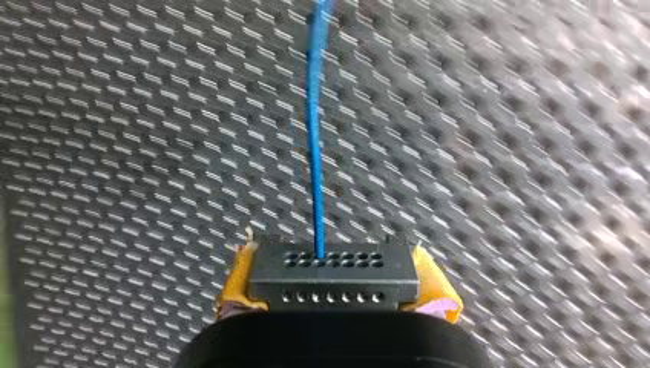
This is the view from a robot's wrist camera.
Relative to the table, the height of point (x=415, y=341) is 20.7 cm.
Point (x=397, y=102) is 0.0 cm above the table.
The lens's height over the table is 27.7 cm.
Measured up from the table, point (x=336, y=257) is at 16.7 cm.
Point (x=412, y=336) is 20.6 cm above the table.
